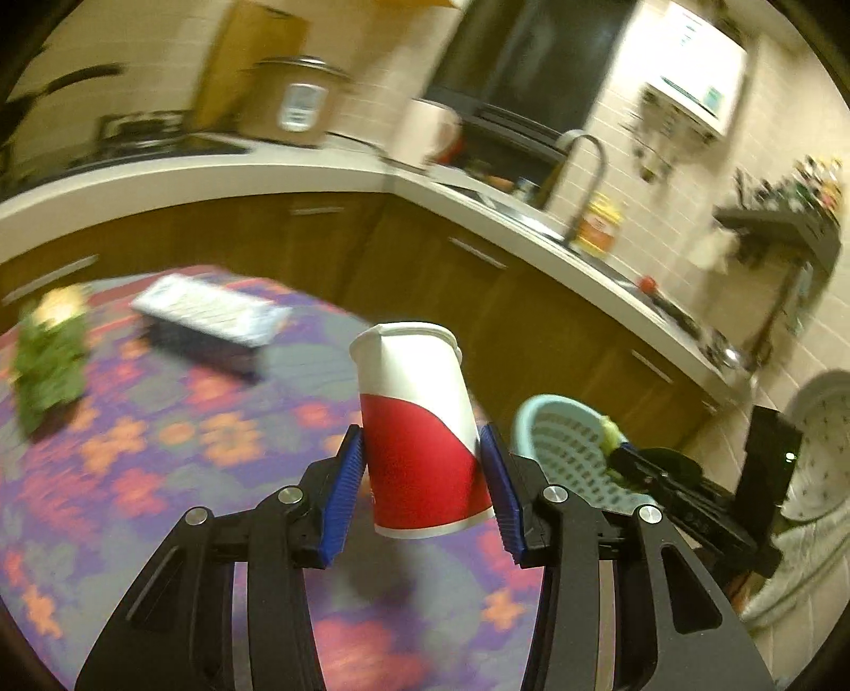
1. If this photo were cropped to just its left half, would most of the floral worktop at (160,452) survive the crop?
yes
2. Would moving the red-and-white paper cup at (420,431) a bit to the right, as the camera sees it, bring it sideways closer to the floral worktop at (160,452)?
no
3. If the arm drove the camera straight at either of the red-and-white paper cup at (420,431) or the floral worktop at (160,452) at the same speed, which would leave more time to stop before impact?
the floral worktop
